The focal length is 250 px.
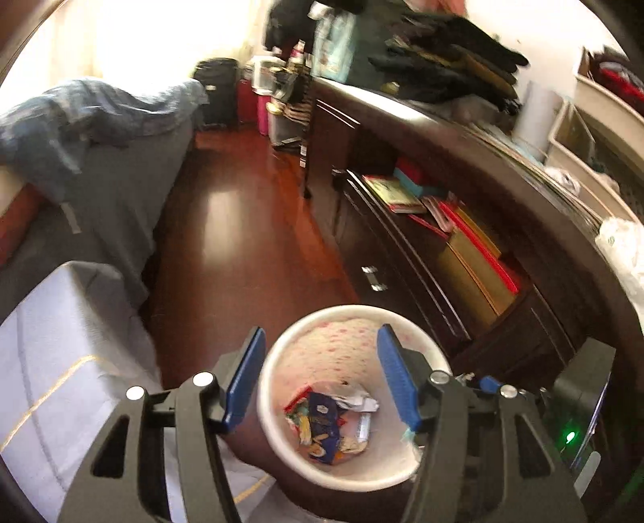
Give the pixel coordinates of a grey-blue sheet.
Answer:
(52, 355)

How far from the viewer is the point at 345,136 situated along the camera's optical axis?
2.295 ft

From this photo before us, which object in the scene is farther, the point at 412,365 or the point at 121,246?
the point at 121,246

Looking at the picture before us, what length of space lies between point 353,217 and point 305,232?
37.2 cm

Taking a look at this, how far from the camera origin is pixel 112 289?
0.995 ft

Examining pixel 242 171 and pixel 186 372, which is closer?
pixel 186 372

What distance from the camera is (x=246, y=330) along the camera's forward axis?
28.45 inches

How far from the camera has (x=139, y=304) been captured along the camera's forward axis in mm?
532

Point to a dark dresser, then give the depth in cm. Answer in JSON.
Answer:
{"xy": [462, 249], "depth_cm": 51.5}

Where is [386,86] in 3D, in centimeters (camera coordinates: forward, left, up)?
(50.9, -16.7, 47.7)

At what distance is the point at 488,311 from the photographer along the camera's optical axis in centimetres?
41.9

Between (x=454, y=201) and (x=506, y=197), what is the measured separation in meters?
0.226

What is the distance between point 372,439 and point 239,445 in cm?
33.9

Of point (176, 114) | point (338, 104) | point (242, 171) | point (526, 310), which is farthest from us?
point (242, 171)

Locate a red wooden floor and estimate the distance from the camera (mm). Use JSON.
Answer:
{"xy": [241, 225], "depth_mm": 1054}

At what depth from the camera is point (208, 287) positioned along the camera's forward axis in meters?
0.802

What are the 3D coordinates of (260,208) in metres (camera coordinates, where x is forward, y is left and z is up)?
(1.160, 0.307, 0.289)

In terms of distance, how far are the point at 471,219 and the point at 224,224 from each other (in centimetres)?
96.8

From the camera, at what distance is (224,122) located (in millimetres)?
1960

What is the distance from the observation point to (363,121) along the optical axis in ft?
1.914
